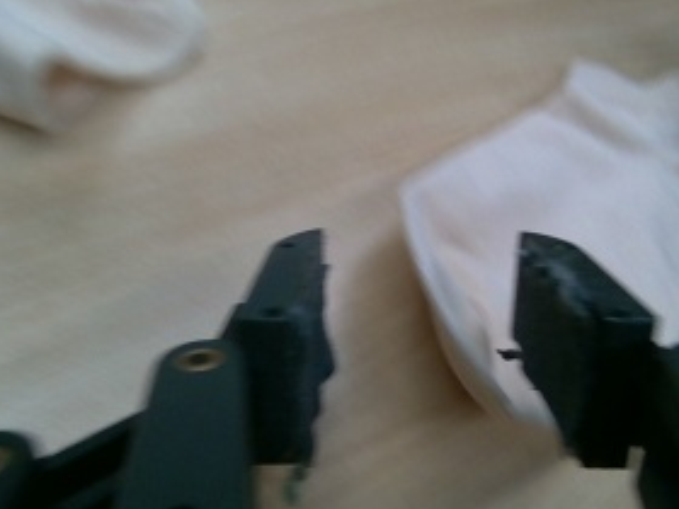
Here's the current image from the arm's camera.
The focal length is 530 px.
Input: What is the distance between the camera and the spot at pixel x=134, y=338 (centimeters)? Tell me briefly.
Output: Depth: 10.6 centimetres.
Input: From this vantage point, how far off is the spot at pixel x=95, y=255 (centimeters)? Tell me briefly.
Output: I'd say 11.3 centimetres.
Input: Can you tell how far the spot at pixel x=15, y=202 is from the camera (centimeters)? Tell me briefly.
Output: 11.5 centimetres, roughly.
Input: Compared with the spot at pixel x=527, y=146, is the spot at pixel x=8, y=90 closer to the camera? Answer yes or no.
Output: yes
Input: Work out how far the spot at pixel x=47, y=105 is from the camera's viewpoint. Answer in centimeters. Tell me briefly.
Output: Close to 12.3 centimetres.
Input: What's the depth to the spot at pixel x=158, y=267 (centimeters)? Tell me briefly.
Output: About 11.6 centimetres from the camera.
